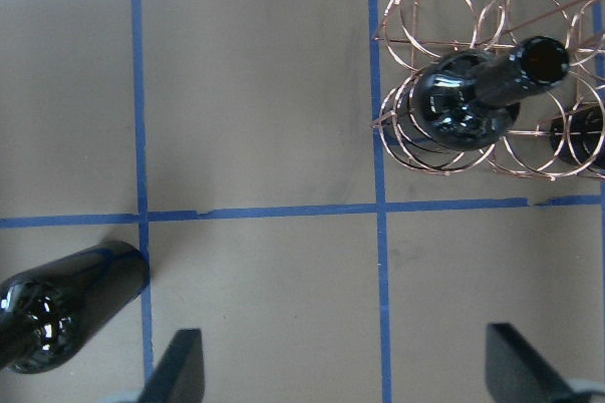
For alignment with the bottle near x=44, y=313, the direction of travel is left.
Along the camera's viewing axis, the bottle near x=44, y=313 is 12 inches out.
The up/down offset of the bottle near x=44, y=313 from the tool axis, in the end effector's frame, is 2 inches down.
